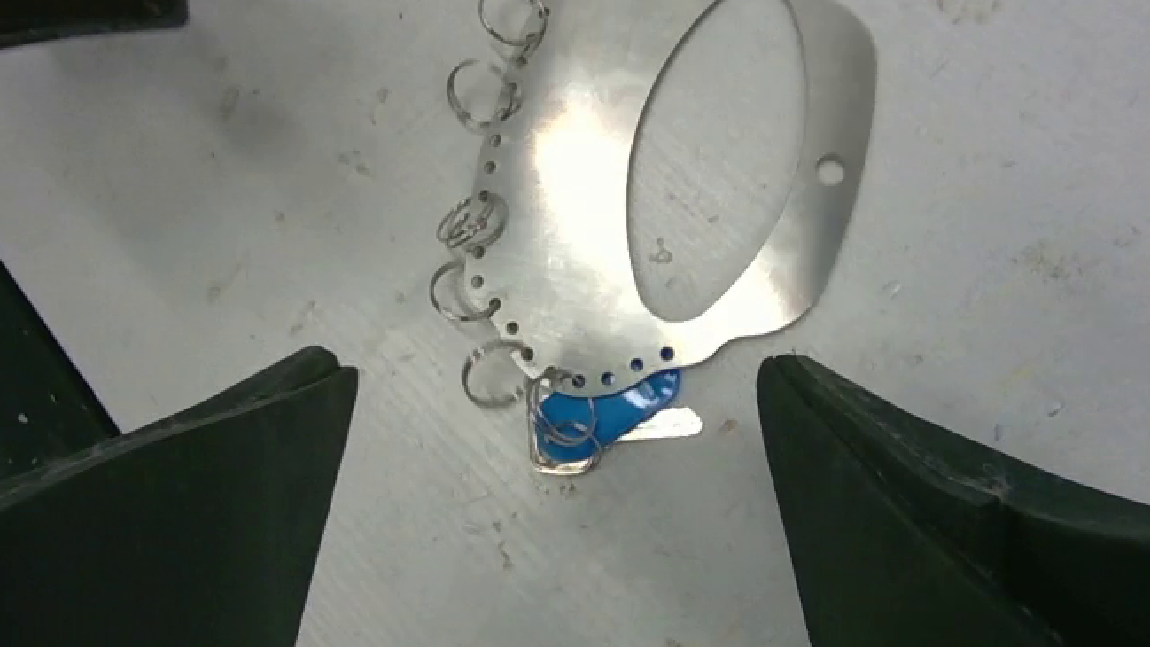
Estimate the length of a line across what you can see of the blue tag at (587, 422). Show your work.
Real size ≈ 4.0 cm
Edges: (537, 433), (665, 407)
Size in the image = sqrt((665 - 537)^2 + (433 - 407)^2) = 131 px
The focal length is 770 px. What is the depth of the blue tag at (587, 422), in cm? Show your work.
Distance = focal length * real size / size in the image = 770 * 4.0 / 131 = 23.5 cm
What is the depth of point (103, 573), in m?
0.070
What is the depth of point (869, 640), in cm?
9.7
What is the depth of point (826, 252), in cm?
23.3
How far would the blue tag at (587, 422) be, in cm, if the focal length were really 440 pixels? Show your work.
Distance = focal length * real size / size in the image = 440 * 4.0 / 131 = 13.4 cm
